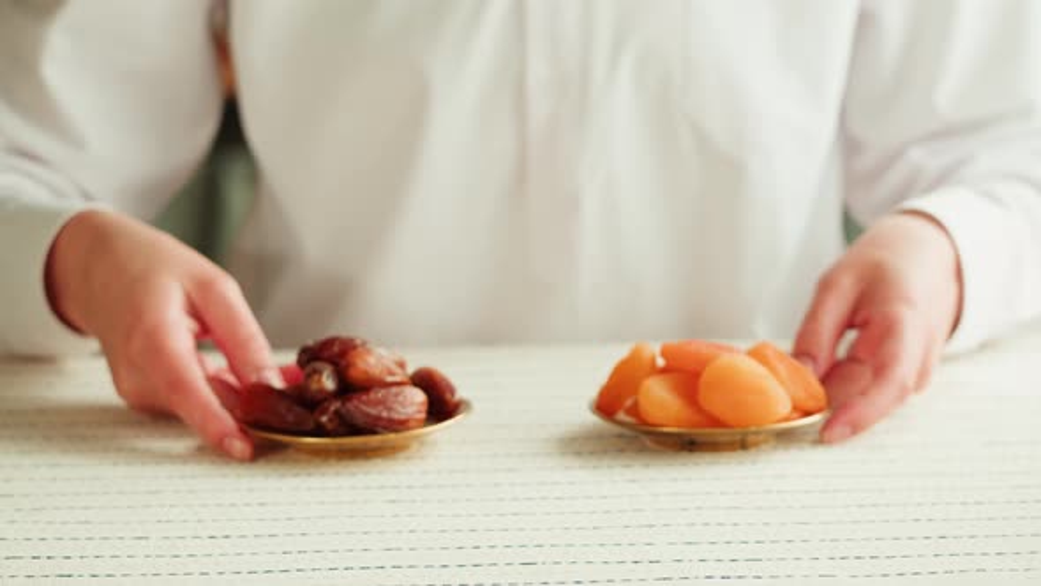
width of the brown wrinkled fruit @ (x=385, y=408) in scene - 2 cm.
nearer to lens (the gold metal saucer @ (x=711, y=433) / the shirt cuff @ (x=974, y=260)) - The gold metal saucer.
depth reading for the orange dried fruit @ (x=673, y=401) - 97 cm.
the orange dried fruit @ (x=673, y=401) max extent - 4 cm.
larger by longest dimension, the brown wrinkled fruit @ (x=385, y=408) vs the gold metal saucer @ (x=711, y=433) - The gold metal saucer.
